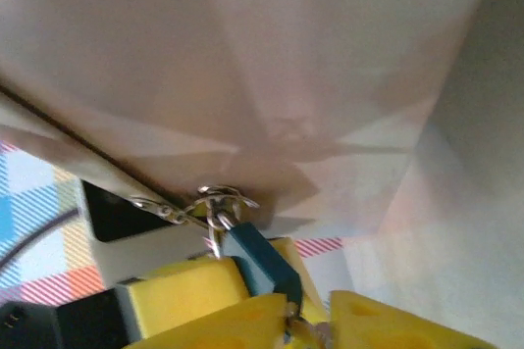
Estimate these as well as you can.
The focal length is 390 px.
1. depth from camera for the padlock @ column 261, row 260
0.097 metres
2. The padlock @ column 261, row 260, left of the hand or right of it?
left
